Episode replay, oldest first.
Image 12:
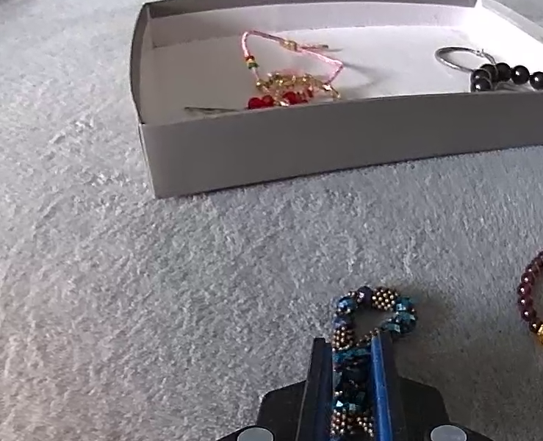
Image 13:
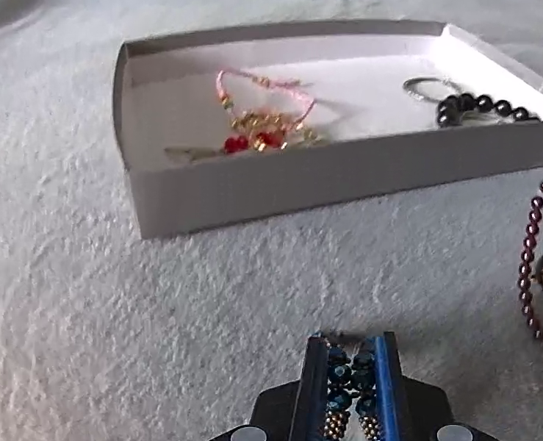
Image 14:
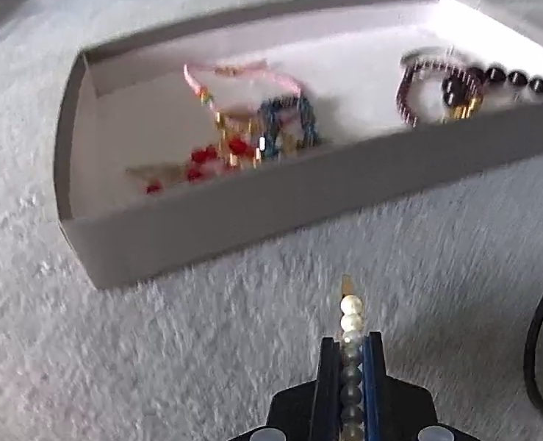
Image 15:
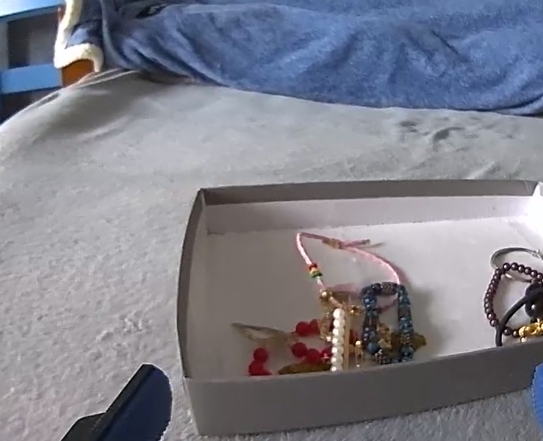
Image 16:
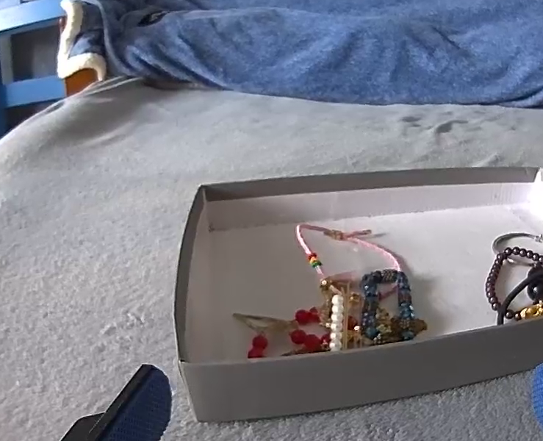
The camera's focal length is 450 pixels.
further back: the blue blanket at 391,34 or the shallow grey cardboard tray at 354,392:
The blue blanket
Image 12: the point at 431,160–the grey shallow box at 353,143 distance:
45 millimetres
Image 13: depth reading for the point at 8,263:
188 millimetres
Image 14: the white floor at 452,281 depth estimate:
151 millimetres
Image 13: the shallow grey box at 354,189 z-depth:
215 millimetres
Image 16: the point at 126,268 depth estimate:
299 millimetres
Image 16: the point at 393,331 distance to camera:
220 millimetres
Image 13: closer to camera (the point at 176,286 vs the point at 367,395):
The point at 367,395
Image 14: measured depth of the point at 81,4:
537 millimetres
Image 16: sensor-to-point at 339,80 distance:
896 millimetres
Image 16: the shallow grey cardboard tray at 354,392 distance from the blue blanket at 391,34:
877 millimetres
